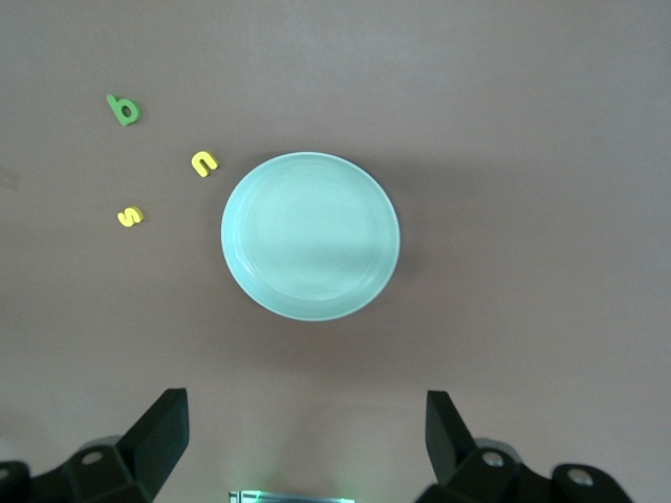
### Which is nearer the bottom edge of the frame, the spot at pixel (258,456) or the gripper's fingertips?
The spot at pixel (258,456).

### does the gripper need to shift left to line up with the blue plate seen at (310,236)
Yes.

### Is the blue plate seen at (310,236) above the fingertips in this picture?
Yes.

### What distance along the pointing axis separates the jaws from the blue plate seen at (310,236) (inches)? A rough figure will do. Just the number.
12

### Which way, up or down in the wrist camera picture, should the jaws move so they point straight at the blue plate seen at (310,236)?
up

